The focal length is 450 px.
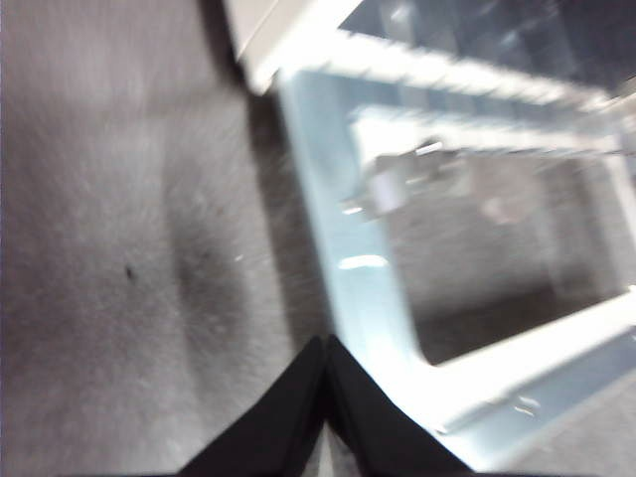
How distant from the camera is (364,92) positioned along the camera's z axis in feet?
0.651

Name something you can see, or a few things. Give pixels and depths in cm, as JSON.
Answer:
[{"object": "open door", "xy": [369, 289], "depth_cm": 16.4}]

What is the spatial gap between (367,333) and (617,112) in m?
0.297

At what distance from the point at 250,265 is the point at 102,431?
0.254ft

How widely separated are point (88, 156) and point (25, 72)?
0.037 meters

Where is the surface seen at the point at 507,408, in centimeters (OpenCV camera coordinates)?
(7.5, 7.0, 18.8)

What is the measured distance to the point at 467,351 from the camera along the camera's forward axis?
0.801 ft

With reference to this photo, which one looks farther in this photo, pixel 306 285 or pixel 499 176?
pixel 499 176

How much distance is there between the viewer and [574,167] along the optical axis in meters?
0.363

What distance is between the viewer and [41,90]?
162mm

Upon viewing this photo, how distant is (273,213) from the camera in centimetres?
20.1

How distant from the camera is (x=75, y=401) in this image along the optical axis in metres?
0.143

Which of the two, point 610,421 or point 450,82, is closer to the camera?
point 450,82

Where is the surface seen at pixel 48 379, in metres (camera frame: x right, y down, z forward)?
(-0.086, 0.043, 0.140)

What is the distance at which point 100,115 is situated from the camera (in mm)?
171

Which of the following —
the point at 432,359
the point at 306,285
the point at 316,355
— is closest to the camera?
the point at 316,355

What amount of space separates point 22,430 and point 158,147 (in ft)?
0.350

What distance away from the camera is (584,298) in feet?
1.049
